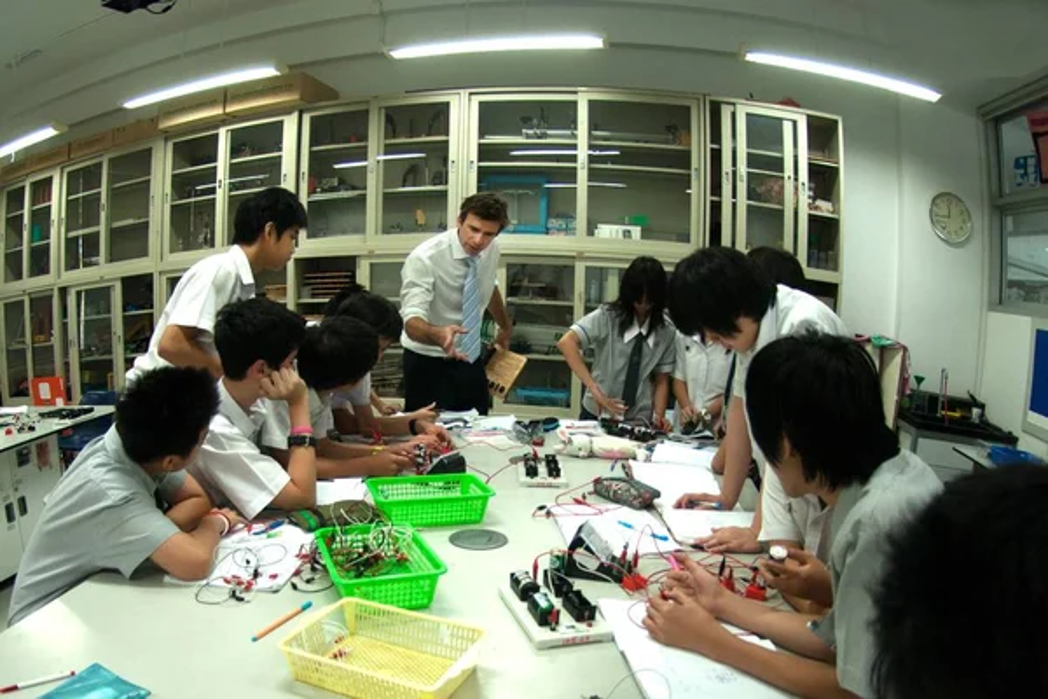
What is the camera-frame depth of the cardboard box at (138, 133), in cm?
477.3
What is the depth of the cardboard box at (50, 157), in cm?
538.3
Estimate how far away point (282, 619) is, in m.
1.007
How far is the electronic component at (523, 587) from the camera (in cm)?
109.8
